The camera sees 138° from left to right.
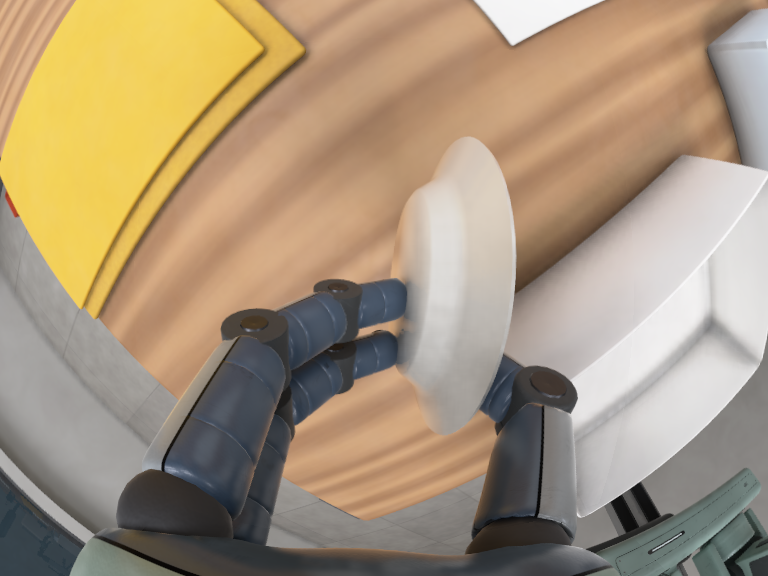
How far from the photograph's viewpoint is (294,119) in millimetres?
194

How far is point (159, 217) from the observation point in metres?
0.216

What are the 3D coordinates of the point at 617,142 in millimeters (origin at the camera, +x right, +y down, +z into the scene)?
(197, -123, 198)

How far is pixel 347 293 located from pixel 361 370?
0.031 meters

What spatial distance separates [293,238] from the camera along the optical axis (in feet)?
0.749

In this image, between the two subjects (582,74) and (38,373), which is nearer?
(582,74)

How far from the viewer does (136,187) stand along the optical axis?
191mm

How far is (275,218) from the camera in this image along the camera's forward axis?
222mm

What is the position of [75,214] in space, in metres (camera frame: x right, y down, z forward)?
(-0.290, -0.069, 0.193)

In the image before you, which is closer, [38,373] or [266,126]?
[266,126]

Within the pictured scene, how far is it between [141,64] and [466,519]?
265.7 cm

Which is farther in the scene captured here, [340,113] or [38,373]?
[38,373]

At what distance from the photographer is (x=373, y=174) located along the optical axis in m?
0.212

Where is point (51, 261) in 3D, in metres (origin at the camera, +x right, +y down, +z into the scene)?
(-0.361, -0.029, 0.209)

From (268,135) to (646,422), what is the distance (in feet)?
1.620

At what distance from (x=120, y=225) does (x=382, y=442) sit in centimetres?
33.6

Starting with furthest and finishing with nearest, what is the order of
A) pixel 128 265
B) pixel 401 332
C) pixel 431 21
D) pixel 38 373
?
pixel 38 373, pixel 128 265, pixel 431 21, pixel 401 332

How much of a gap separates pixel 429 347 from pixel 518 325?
0.147 metres

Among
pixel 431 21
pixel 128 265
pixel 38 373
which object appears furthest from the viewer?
pixel 38 373

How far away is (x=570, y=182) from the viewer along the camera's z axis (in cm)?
21.4

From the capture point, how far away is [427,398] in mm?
112

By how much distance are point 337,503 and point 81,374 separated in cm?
204.1

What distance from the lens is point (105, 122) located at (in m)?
0.166
